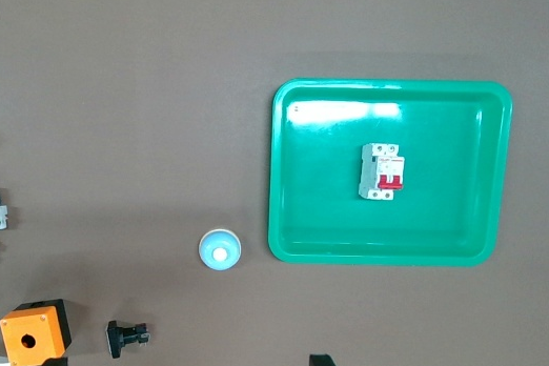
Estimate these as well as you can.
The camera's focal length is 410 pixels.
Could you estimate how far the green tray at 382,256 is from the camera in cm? About 60.1 cm.
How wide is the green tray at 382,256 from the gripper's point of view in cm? About 33.4 cm.
